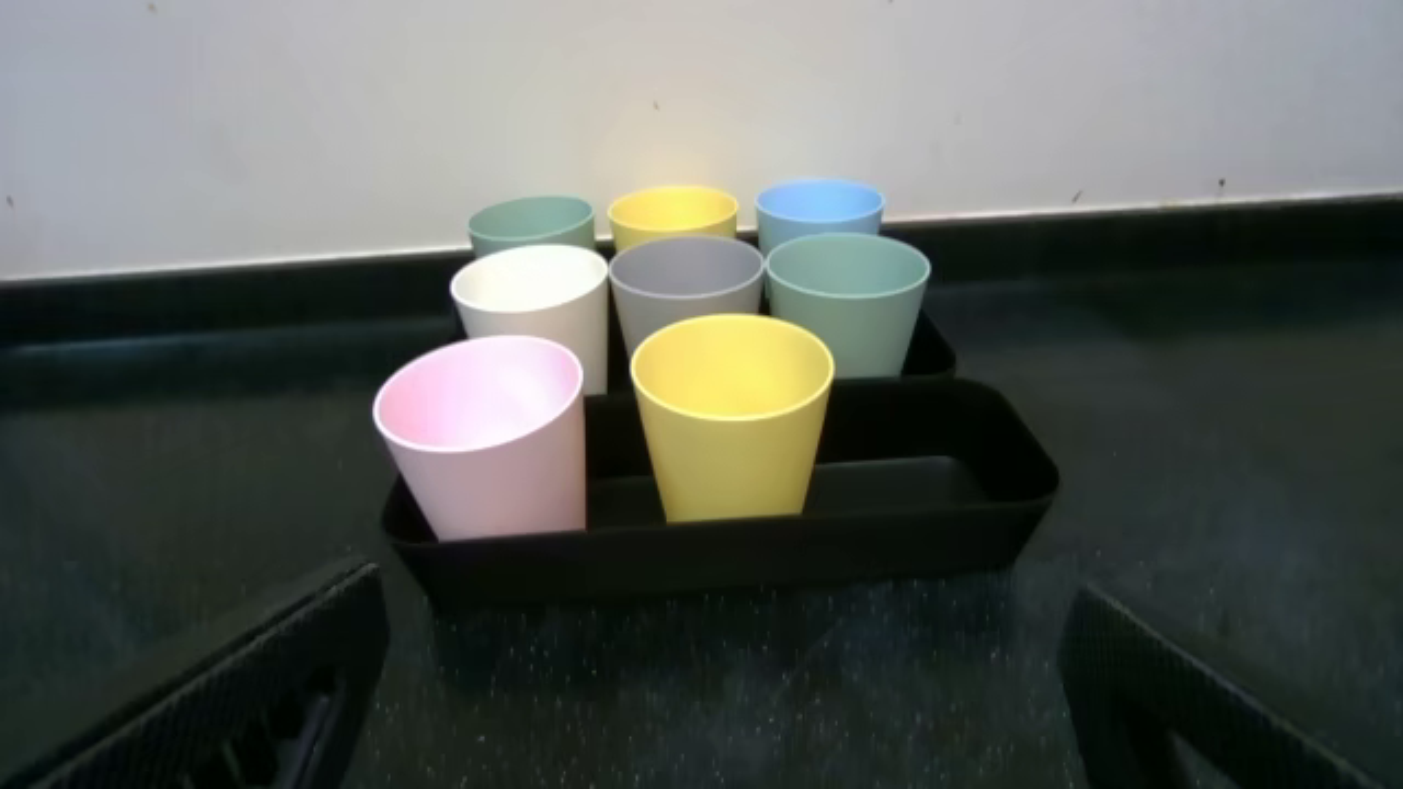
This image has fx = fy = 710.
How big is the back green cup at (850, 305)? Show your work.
Actual size ≈ 6.7 cm
Edges: (772, 305), (919, 305)
Size in the image = 919 - 772 = 147 px
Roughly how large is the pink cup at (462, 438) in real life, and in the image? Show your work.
Actual size ≈ 6.5 cm
Edges: (389, 445), (581, 429)
Size in the image = sqrt((581 - 389)^2 + (445 - 429)^2) = 193 px
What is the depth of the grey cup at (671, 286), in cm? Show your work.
Actual size ≈ 7.6 cm
Edges: (617, 305), (761, 257)
Size in the image = sqrt((761 - 617)^2 + (305 - 257)^2) = 152 px
Distance = focal length * actual size / size in the image = 710 * 7.6 / 152 = 35.5 cm
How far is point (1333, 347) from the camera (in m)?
0.423
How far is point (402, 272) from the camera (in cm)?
50.0
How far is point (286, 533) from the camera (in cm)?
33.6
